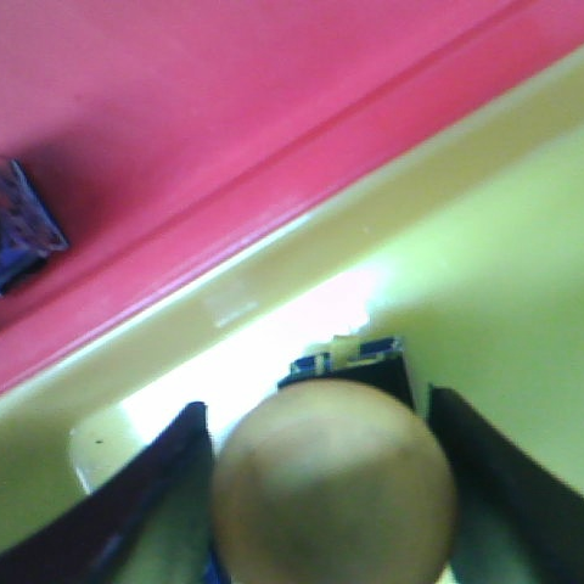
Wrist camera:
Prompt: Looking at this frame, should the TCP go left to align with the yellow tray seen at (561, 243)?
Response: nope

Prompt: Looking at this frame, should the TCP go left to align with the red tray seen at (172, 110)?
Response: yep

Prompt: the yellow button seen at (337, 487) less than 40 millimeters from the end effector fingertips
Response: yep

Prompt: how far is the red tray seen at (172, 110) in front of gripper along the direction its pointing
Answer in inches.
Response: about 3.3 inches

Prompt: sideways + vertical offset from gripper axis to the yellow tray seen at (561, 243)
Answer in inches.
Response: 2.4 inches to the right, 0.9 inches up

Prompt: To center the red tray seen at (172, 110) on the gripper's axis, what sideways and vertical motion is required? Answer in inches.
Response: 1.8 inches to the left, 2.2 inches up

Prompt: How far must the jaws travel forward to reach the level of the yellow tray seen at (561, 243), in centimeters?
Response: about 5.3 centimeters

